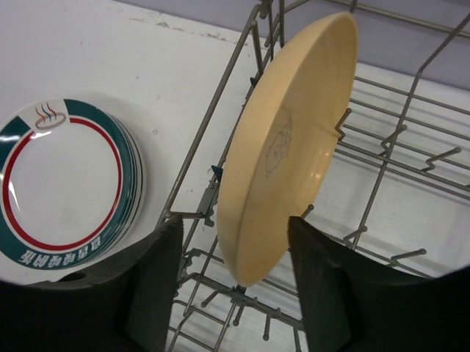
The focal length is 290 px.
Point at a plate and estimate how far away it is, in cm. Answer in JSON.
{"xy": [70, 174], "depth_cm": 36.5}
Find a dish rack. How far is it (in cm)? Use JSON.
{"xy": [382, 160], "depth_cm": 30.9}
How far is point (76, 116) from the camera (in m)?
0.344
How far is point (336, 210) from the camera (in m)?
0.318
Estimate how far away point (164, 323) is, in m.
0.108
